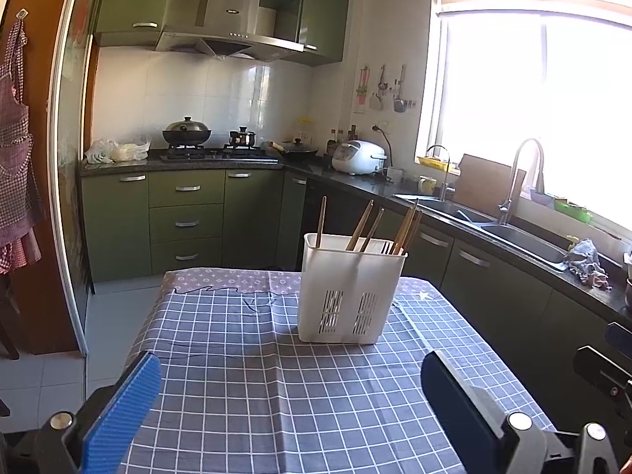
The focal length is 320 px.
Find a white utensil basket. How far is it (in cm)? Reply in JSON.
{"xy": [348, 288], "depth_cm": 44.0}
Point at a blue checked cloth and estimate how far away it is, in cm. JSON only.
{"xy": [277, 458], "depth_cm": 28.9}
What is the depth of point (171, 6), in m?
1.549
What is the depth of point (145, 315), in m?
1.647
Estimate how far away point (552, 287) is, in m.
0.684
